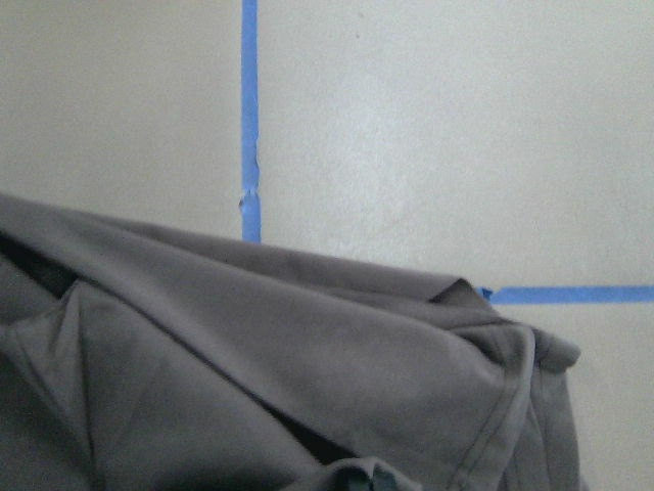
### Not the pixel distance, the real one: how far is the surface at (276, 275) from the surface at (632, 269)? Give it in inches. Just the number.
8.7

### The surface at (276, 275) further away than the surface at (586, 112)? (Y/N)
N.

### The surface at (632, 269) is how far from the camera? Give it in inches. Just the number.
11.5

